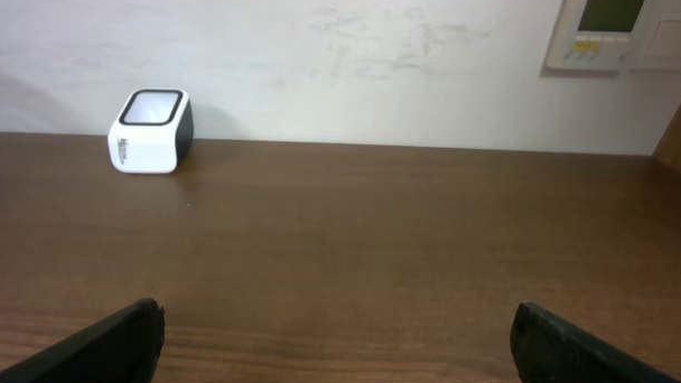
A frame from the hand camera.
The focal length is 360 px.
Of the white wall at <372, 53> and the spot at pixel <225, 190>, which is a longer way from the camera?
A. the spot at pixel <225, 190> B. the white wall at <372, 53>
B.
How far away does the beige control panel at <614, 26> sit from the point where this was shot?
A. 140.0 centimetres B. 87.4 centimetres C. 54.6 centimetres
C.
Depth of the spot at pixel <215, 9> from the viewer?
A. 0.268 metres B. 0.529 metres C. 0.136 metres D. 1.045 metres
B.
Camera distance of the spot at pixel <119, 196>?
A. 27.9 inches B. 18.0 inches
B.
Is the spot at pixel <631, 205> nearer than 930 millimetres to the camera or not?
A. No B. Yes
B.
